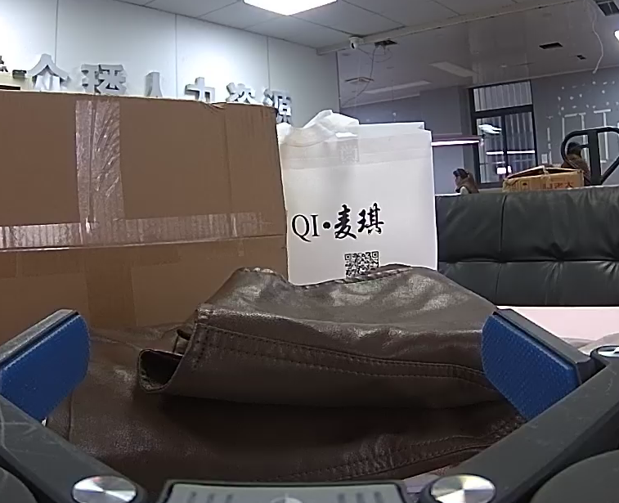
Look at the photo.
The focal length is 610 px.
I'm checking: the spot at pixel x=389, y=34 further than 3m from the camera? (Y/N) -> Y
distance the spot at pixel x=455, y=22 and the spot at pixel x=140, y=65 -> about 2.78m
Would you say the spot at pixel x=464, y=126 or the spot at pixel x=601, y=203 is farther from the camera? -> the spot at pixel x=464, y=126
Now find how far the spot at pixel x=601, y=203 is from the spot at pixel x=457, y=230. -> about 0.52m
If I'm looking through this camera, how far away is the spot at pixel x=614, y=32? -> about 4.60m
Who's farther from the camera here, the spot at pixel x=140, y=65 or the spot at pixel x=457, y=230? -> the spot at pixel x=140, y=65
